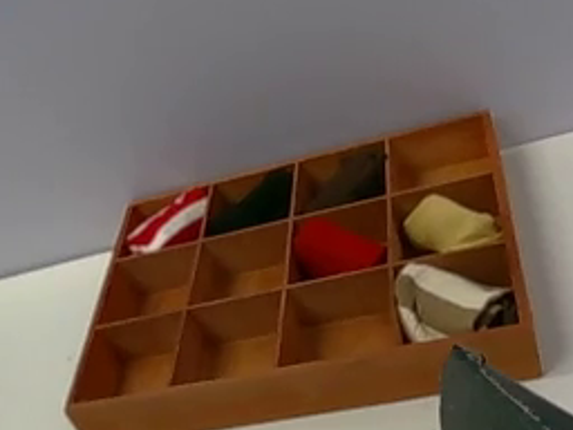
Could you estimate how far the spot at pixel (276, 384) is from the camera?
about 61.3cm
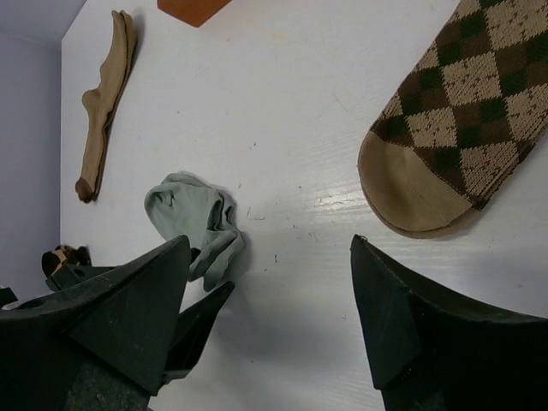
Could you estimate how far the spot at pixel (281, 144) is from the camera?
about 28.0cm
